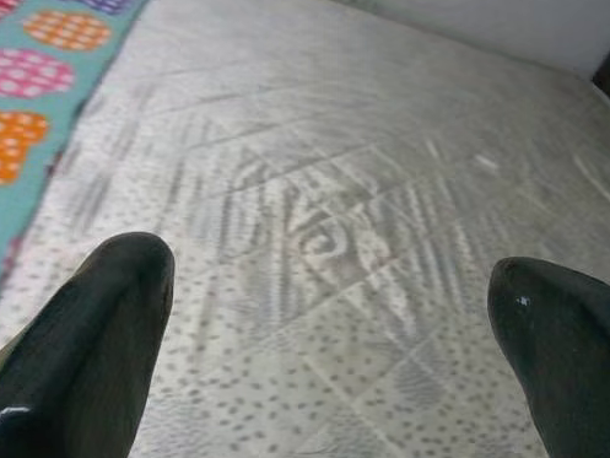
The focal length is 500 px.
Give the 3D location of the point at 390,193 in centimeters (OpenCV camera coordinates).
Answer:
(12.2, -5.0, 71.1)

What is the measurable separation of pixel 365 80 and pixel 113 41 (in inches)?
18.11

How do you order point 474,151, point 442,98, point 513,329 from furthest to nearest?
point 442,98, point 474,151, point 513,329

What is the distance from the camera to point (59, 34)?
75.3 centimetres

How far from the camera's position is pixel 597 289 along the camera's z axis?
0.08 m

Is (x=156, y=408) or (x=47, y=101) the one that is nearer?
(x=156, y=408)

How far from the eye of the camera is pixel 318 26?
112.4 centimetres

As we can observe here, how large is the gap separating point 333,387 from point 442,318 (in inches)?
6.73

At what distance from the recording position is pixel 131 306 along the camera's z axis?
78mm

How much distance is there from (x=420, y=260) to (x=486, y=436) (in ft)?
0.73

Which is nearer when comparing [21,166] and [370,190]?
[21,166]

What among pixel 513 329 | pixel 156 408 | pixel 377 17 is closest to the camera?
pixel 513 329

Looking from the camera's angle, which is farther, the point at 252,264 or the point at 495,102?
the point at 495,102

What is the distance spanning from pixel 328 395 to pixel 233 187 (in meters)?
0.29

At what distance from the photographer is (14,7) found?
76.9cm

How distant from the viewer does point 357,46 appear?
1.11 m

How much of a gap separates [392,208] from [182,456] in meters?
0.43

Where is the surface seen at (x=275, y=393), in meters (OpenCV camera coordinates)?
(-0.025, 0.140, 0.424)

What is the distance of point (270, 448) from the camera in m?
0.39

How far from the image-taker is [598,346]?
0.07 metres

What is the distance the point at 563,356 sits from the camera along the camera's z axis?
77mm

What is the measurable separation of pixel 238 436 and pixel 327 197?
34.7 cm

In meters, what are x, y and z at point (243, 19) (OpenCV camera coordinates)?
(-0.124, -0.424, 1.018)
